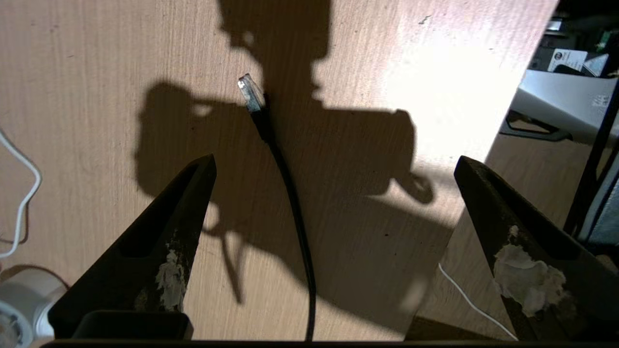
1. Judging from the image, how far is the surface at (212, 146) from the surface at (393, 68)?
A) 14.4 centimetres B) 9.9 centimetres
A
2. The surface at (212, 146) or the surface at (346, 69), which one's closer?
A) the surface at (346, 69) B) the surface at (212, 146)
A
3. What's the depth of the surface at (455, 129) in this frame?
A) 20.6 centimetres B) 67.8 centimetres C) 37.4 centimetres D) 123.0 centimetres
A
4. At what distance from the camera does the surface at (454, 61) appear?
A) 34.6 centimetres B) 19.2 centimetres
B
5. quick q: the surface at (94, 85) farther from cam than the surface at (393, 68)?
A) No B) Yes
B
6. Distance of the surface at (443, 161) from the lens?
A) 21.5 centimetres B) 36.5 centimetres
A
